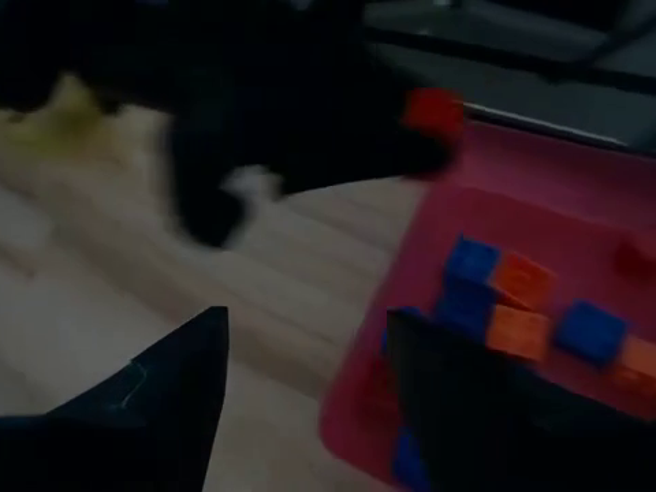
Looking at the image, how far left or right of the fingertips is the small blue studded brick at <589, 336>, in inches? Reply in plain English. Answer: 7.7 inches to the right, roughly.
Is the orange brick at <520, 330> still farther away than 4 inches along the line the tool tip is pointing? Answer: Yes
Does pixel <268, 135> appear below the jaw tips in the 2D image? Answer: No.
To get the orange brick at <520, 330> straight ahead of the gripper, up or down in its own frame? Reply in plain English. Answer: The gripper should go down.
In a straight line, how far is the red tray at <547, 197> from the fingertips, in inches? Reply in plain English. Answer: Around 12.8 inches, I'd say.
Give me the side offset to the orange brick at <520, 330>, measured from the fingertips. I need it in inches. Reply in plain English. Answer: Maybe 6.1 inches to the right.
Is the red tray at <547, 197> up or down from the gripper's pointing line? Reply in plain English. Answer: You'd move down.
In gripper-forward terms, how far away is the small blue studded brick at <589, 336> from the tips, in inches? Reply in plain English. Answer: I'd say 6.0 inches.
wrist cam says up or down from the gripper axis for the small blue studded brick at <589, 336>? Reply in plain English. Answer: The answer is down.
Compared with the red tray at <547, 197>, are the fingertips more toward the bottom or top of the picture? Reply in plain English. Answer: The fingertips are nearer the bottom of the picture than the red tray at <547, 197>.
